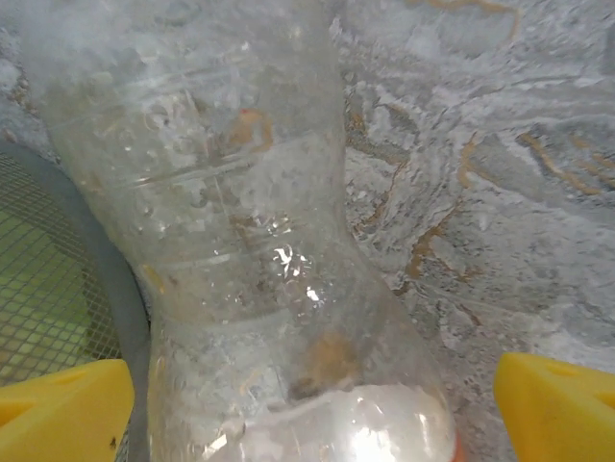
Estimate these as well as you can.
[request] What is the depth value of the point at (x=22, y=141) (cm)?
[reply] about 16.4 centimeters
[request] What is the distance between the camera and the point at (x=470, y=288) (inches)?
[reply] about 4.6 inches
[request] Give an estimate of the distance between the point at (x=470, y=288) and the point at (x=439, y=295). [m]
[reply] about 0.010 meters
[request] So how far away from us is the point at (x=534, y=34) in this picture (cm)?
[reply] about 10.9 centimeters
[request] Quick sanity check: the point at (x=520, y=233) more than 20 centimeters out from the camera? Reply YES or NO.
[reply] NO
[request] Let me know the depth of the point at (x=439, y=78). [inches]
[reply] about 4.6 inches
